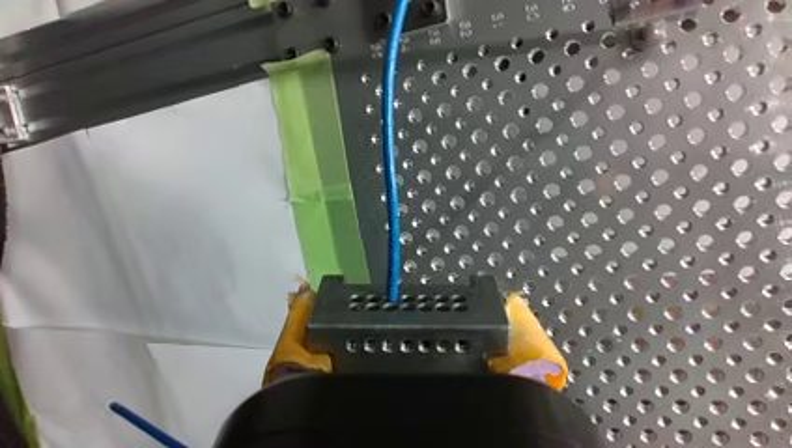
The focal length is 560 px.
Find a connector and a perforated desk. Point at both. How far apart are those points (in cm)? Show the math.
Connector: pixel (408, 312), depth ≈ 11.8 cm
Perforated desk: pixel (598, 187), depth ≈ 33.5 cm
Difference across the image ≈ 12.6 cm
Depth difference = 33.5 - 11.8 = 21.7 cm
Distance = √(difference across the image² + depth difference²) = √(12.6² + 21.7²) = 25.1 cm
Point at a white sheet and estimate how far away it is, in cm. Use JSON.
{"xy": [141, 215], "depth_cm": 47.9}
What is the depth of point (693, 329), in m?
0.33
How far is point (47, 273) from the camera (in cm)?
54.7
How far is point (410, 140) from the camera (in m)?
0.37
